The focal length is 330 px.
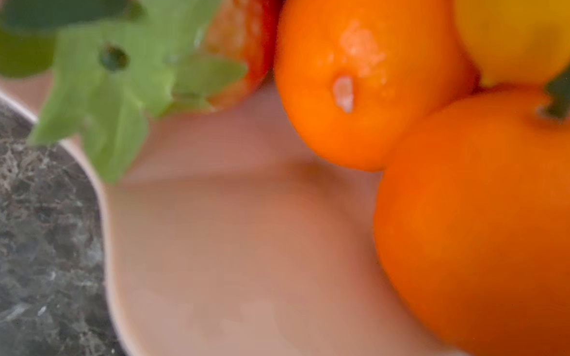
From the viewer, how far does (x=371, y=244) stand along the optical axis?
0.213 ft

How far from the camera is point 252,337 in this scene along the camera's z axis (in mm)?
46

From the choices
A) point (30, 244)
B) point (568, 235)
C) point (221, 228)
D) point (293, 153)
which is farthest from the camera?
point (30, 244)

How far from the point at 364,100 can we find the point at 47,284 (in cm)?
12.8

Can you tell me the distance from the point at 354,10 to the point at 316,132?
0.022m

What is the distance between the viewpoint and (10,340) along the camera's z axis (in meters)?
0.117

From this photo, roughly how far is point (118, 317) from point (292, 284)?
27 mm

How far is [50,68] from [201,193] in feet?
0.102

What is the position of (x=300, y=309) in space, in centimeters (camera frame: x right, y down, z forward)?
(0.2, 2.0, 5.1)

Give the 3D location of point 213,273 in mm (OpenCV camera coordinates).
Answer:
(-12, 15, 53)

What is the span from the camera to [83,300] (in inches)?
4.58

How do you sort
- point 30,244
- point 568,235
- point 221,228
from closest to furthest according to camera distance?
point 568,235 < point 221,228 < point 30,244

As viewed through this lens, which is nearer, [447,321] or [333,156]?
[447,321]

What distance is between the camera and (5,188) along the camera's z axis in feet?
0.420

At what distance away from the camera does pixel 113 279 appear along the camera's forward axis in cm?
4.9

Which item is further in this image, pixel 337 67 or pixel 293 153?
pixel 293 153

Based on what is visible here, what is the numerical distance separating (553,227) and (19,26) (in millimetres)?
66

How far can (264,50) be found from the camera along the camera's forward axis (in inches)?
2.74

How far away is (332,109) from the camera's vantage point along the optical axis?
67mm

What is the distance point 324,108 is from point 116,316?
50mm

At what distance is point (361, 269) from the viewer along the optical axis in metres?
0.060

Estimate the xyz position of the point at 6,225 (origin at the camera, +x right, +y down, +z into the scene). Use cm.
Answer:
(-10.8, 1.8, 12.5)

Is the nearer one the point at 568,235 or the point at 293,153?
the point at 568,235
